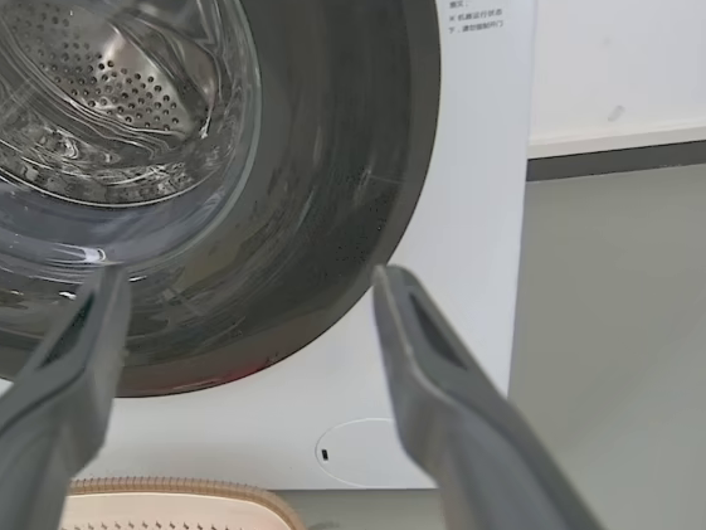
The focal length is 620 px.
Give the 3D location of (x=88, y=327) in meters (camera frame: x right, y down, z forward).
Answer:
(-0.042, 0.010, 0.095)

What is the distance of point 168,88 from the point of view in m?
0.420

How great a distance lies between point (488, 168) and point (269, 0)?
0.586ft

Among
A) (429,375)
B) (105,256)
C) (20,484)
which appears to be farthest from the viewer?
(105,256)

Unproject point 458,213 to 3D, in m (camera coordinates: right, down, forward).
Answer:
(0.070, -0.036, 0.440)

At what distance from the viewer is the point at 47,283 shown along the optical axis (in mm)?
455

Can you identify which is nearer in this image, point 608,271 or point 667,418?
point 667,418

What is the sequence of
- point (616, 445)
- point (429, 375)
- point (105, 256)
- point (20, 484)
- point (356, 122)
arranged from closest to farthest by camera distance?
point (20, 484) < point (429, 375) < point (356, 122) < point (105, 256) < point (616, 445)

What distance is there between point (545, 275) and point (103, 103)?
2.177 ft

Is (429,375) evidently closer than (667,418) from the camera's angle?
Yes

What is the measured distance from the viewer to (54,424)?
0.261 feet

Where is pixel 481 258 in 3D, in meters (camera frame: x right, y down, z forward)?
(0.089, -0.005, 0.466)

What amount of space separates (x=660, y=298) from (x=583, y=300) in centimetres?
8.7

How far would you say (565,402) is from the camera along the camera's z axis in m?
0.736

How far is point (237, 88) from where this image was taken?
1.274ft

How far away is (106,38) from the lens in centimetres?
39.6

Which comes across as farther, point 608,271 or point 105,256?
point 608,271

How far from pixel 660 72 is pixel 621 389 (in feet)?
1.709

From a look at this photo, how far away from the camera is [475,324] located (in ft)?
1.657

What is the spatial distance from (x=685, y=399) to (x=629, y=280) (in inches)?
7.87

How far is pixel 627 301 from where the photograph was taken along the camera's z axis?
33.45 inches

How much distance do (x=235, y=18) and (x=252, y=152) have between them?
0.276 feet

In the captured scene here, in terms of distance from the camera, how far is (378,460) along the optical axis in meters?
0.614
